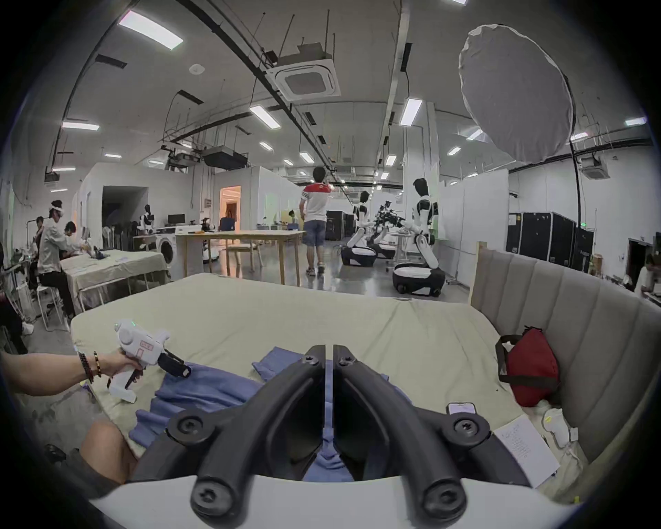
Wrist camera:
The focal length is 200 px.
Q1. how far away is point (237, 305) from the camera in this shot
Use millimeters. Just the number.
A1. 896

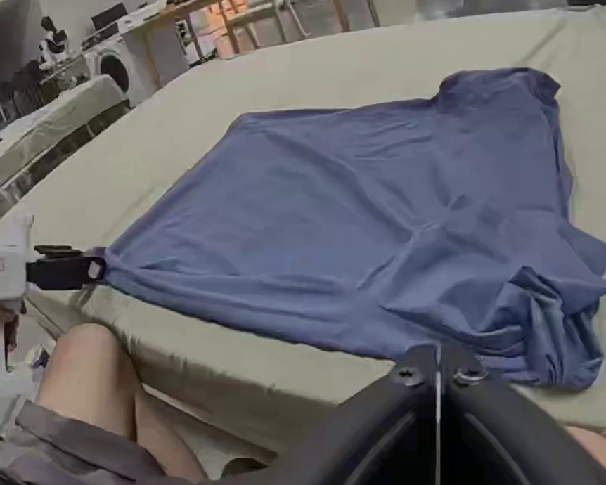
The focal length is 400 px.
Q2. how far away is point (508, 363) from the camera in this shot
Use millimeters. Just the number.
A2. 248

